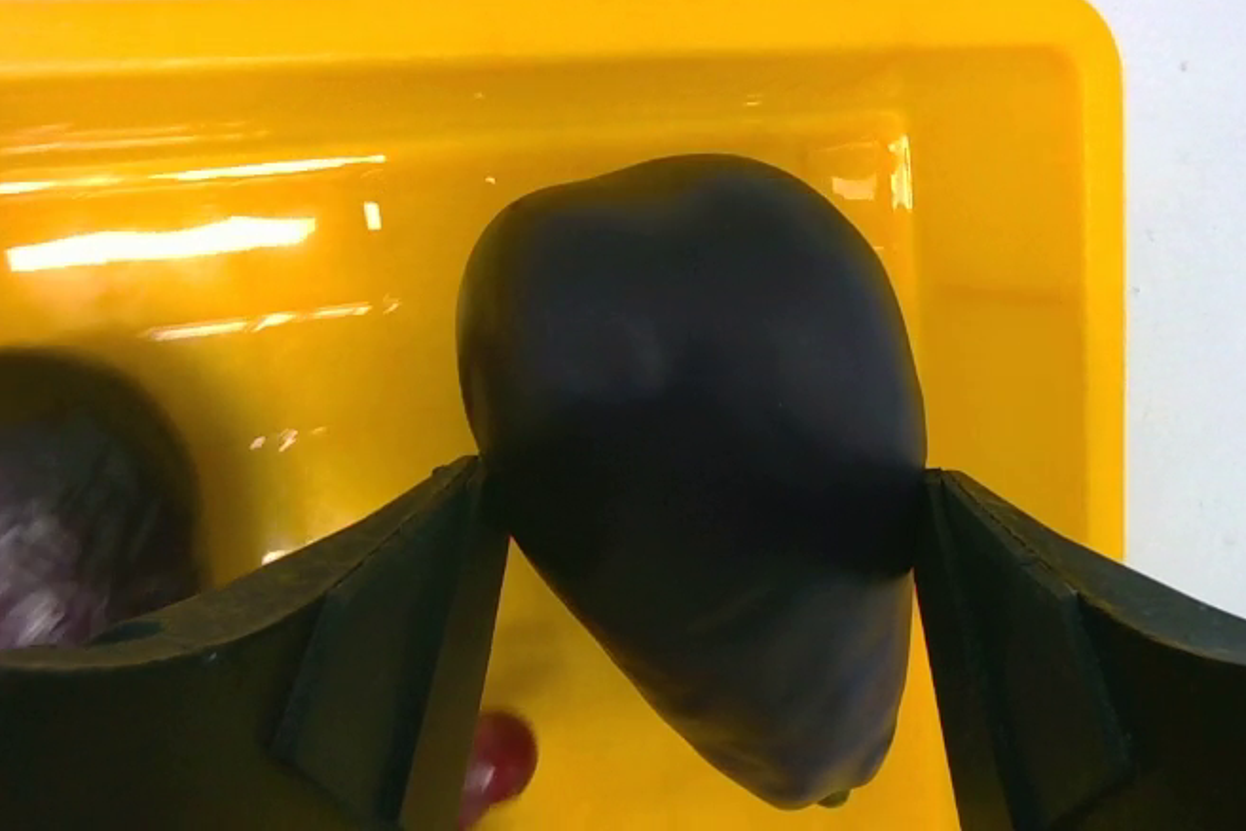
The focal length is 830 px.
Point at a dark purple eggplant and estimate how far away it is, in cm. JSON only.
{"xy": [689, 376], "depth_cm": 11.5}
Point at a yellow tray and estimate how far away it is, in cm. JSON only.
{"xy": [226, 167], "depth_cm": 16.5}
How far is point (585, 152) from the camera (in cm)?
19.0
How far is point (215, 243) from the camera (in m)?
0.167
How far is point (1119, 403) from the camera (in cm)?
18.0
